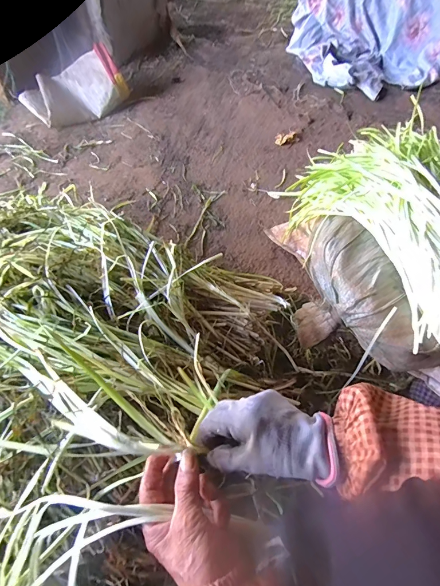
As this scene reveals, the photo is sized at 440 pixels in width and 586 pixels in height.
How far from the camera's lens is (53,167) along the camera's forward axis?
3.727 ft

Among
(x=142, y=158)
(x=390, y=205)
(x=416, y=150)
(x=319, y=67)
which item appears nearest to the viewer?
(x=390, y=205)

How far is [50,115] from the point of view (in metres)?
1.243

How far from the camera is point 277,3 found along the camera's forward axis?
2.103 m

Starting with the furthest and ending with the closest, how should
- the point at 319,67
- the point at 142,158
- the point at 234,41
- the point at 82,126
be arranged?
the point at 234,41, the point at 319,67, the point at 82,126, the point at 142,158

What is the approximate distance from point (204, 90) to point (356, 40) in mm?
755

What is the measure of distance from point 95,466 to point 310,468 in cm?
27.1

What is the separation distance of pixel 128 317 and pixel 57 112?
3.799 feet

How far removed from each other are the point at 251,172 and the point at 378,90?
714mm

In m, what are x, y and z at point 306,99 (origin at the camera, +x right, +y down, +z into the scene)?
(0.347, -0.780, 1.343)

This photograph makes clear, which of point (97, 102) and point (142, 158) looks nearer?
point (142, 158)

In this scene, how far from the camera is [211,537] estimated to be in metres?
0.290

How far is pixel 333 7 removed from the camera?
1.506 metres

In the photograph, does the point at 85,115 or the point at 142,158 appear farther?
the point at 85,115

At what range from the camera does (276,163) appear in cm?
111.7

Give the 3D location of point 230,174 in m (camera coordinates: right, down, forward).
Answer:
(0.035, -0.388, 1.088)

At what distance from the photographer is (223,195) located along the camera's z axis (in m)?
1.030

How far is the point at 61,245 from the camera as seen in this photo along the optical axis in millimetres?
575

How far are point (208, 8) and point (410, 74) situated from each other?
1400 millimetres

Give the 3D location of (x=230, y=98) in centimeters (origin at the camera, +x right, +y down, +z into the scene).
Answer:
(4.1, -79.4, 135.9)

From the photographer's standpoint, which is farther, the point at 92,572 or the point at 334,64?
the point at 334,64

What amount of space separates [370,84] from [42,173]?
130.3 centimetres

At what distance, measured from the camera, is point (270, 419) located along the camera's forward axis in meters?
0.320
